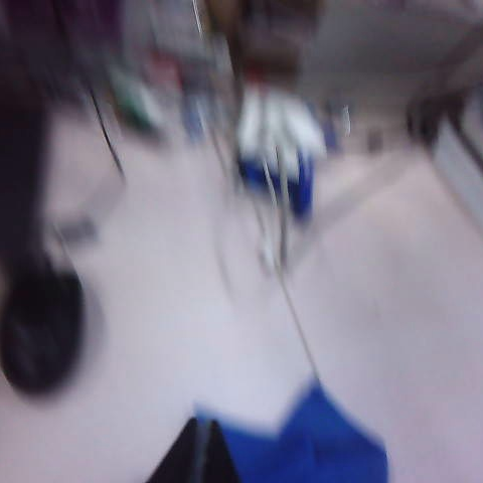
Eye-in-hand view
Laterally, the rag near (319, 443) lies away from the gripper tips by 2.6 inches right.
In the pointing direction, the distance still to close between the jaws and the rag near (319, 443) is 7.0 inches.
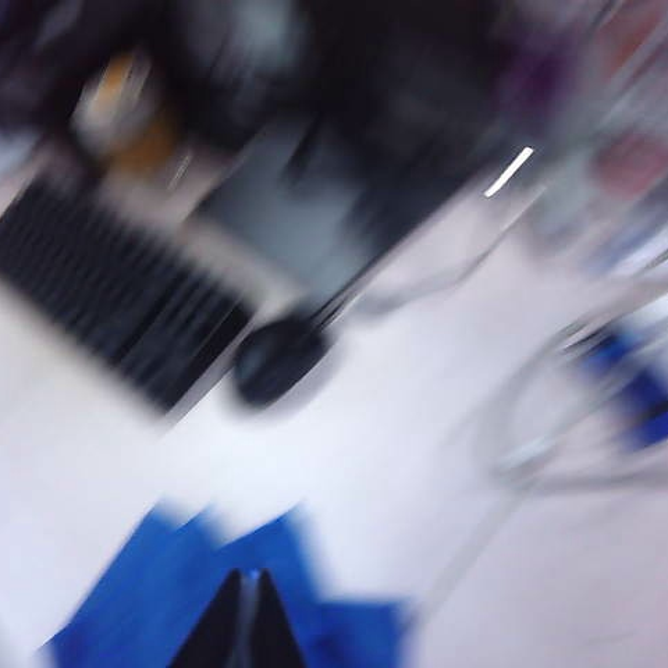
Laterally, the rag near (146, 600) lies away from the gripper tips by 4.6 inches left.
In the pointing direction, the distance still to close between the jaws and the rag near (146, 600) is 9.5 inches.
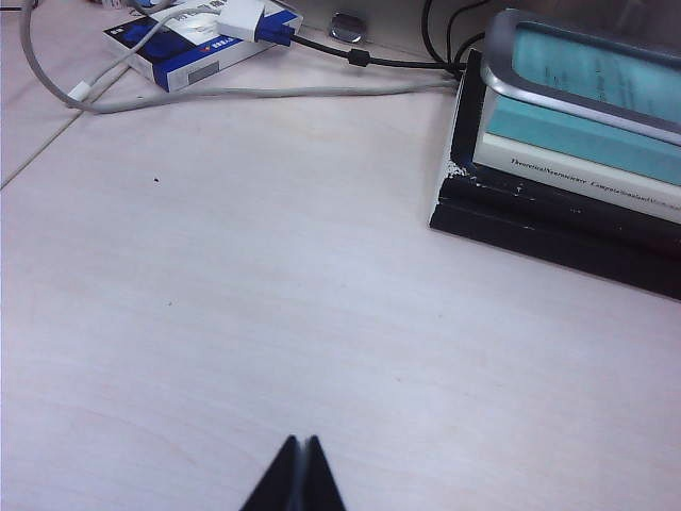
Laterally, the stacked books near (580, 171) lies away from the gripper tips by 7.2 inches right.
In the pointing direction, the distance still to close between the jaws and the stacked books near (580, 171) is 11.5 inches.
